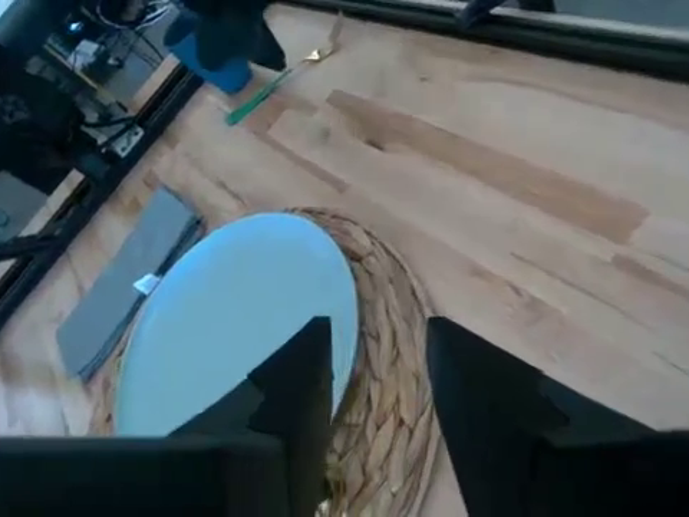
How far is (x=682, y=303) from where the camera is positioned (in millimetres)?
270

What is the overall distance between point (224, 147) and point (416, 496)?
0.474 m

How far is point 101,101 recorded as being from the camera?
80.4 centimetres

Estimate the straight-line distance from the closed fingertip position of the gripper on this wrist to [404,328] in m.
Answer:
0.240

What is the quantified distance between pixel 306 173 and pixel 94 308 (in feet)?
1.065

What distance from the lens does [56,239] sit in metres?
0.703

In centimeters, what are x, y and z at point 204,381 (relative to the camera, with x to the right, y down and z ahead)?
(-12.6, 11.0, 41.7)

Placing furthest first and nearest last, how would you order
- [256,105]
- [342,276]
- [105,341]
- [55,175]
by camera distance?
[55,175]
[256,105]
[105,341]
[342,276]

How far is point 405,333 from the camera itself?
13.47 inches

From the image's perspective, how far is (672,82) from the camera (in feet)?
1.092

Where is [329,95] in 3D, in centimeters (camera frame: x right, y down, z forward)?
(-1.8, -18.8, 53.7)

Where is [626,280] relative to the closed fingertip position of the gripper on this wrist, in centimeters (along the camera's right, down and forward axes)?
(16.7, -0.5, 18.2)

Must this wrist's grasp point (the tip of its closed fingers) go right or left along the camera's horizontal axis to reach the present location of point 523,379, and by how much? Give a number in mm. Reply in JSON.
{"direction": "right", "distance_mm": 19}

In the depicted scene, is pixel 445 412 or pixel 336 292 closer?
pixel 445 412

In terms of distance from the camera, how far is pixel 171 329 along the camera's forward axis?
18.40 inches

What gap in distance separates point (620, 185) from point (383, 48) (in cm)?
31.3

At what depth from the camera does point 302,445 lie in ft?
0.210

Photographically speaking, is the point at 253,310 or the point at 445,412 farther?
the point at 253,310

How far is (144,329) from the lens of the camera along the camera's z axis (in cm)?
47.7

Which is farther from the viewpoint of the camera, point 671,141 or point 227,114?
point 227,114

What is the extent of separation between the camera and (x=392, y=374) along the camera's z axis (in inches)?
13.10

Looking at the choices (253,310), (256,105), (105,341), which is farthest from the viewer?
(256,105)

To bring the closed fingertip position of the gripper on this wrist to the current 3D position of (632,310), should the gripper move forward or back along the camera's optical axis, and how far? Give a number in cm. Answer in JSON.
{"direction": "forward", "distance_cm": 17.3}

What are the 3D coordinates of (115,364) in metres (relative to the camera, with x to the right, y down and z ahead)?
(-0.251, 0.116, 0.505)

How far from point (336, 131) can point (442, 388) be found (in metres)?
0.438

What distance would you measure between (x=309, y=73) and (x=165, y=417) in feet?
1.387

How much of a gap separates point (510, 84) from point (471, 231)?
5.80 inches
